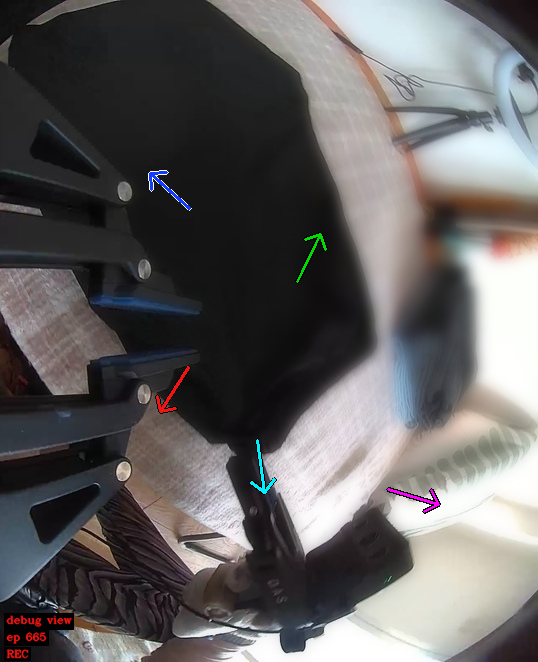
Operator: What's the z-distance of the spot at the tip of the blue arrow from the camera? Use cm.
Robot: The distance between the lens and the spot at the tip of the blue arrow is 12.7 cm.
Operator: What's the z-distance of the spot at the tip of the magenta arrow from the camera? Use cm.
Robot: The range from the camera to the spot at the tip of the magenta arrow is 43.1 cm.
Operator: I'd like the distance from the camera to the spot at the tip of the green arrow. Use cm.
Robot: The spot at the tip of the green arrow lies at roughly 20.2 cm from the camera.
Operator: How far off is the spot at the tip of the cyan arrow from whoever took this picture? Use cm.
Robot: The depth of the spot at the tip of the cyan arrow is 14.3 cm.
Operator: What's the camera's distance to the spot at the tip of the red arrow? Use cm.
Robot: The spot at the tip of the red arrow sits 16.9 cm from the camera.
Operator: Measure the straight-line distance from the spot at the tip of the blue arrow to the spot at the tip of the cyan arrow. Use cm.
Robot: In the real scene, the spot at the tip of the blue arrow and the spot at the tip of the cyan arrow are separated by 21.7 cm, point to point.
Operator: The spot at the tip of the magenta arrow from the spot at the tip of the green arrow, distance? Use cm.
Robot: As the crow flies, the spot at the tip of the magenta arrow to the spot at the tip of the green arrow is 73.2 cm.
